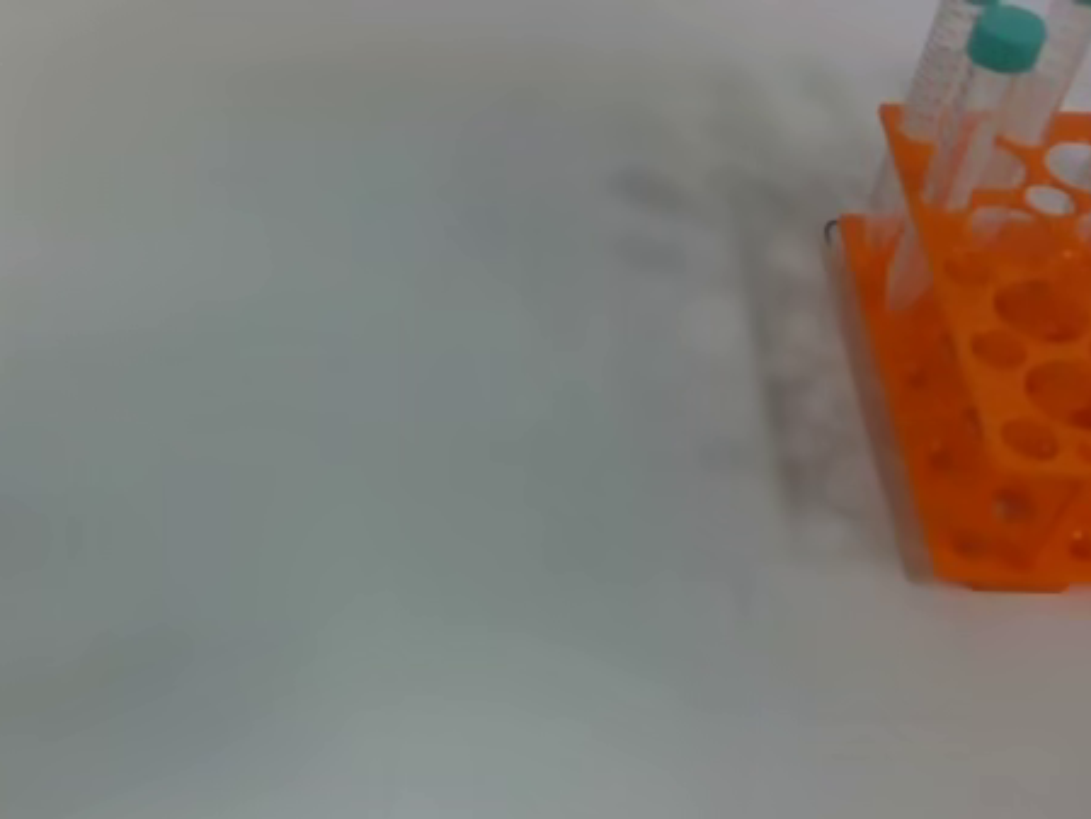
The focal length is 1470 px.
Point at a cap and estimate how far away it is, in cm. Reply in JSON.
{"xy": [1007, 42], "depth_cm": 47.0}
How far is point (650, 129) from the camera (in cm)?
63.0
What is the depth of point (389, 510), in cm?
49.5
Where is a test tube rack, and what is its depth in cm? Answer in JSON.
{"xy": [995, 381], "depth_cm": 46.2}
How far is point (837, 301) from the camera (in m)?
0.569
